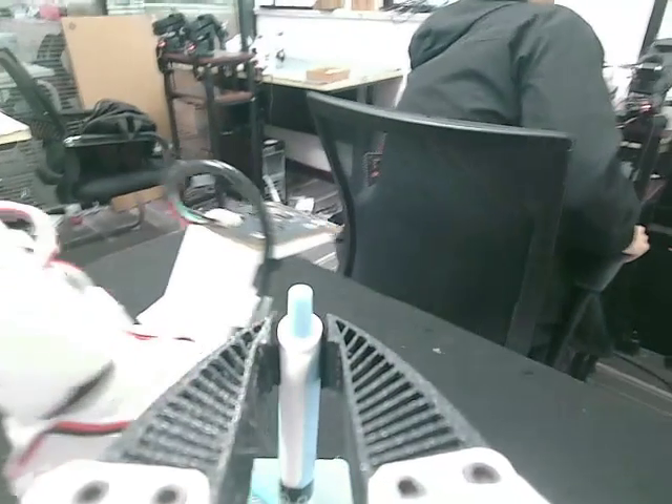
Now determine: the black chair at <452, 221> or the white pen at <299, 390>, which is farther from the camera? The black chair
Camera-to-pixel <99, 90> range, in centimeters? Roughly 212.8 cm
Pixel <278, 48> is it farther from camera than pixel <540, 279>? Yes
Say the depth of pixel <69, 96>. (Unit: centimeters) Roughly 225.2 cm
How much distance separates the camera from pixel <35, 18>, in centimeters? Roughly 206.3 cm
